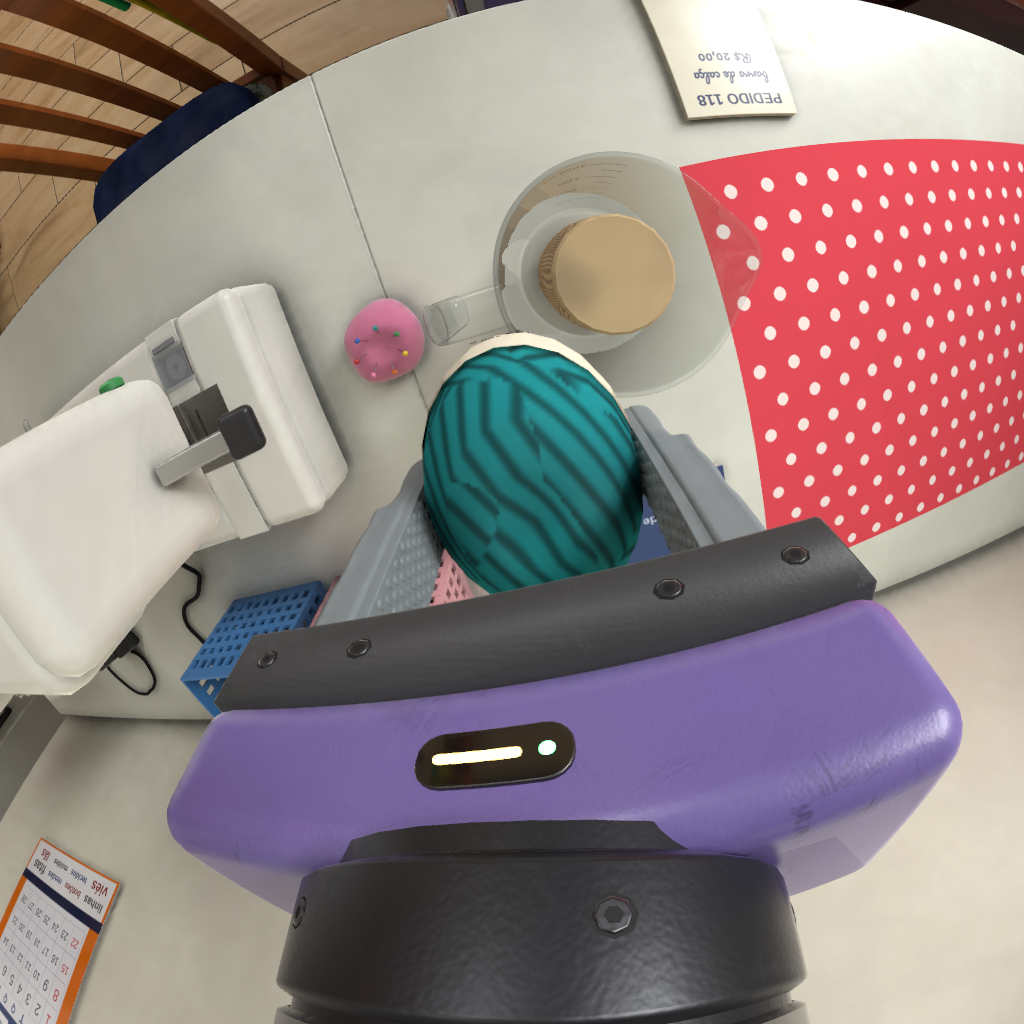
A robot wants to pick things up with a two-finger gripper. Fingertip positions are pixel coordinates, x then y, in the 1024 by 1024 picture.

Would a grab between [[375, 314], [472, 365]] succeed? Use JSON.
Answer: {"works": false, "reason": "finger_hits_object"}

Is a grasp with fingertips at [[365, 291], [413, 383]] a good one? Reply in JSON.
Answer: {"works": true}

